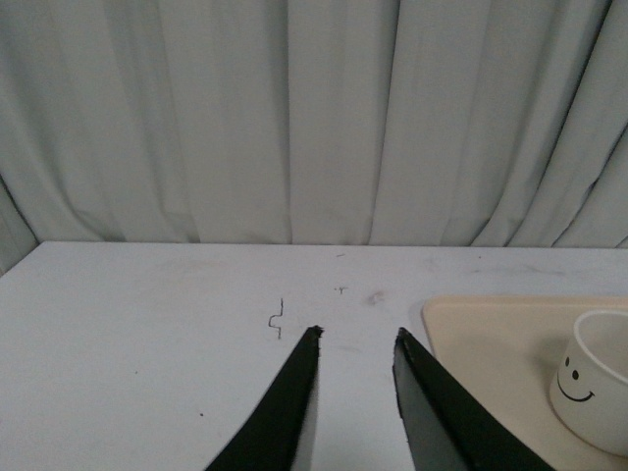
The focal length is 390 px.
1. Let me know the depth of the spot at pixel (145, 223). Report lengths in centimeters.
58 cm
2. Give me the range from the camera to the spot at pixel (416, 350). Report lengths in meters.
0.09 m
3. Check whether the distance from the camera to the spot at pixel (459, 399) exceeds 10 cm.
no
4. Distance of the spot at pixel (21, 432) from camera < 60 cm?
yes
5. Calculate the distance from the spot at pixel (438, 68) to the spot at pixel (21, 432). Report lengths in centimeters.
54 cm
